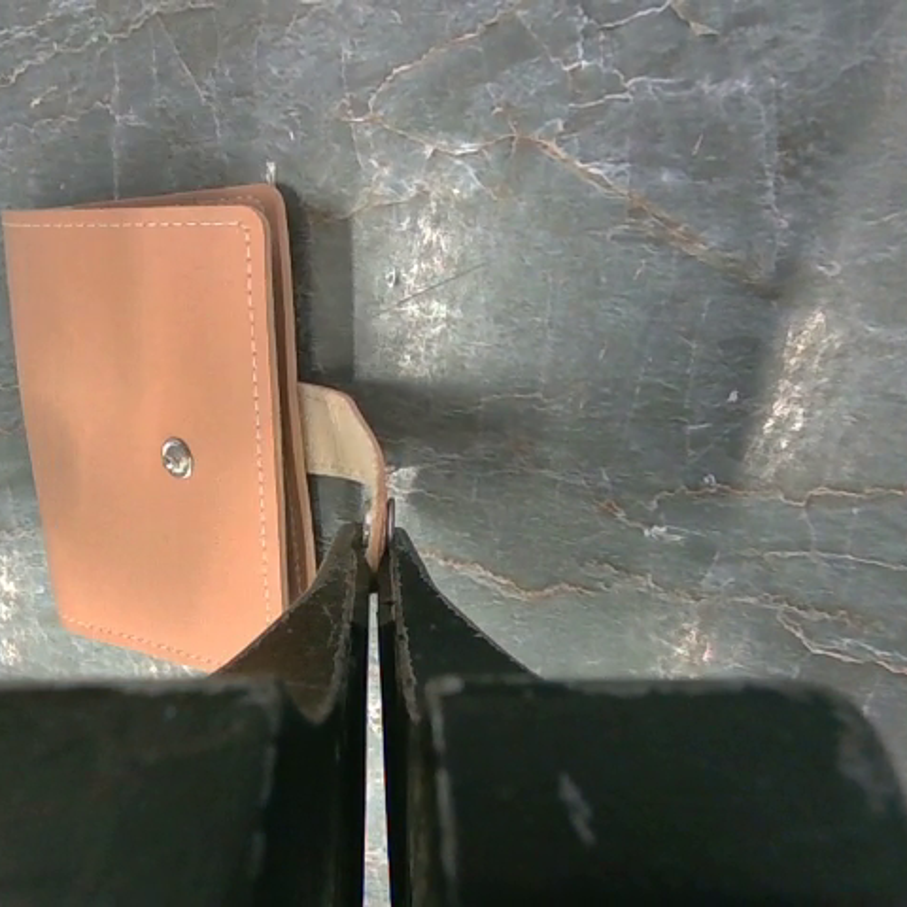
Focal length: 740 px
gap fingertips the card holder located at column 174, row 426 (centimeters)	4.9
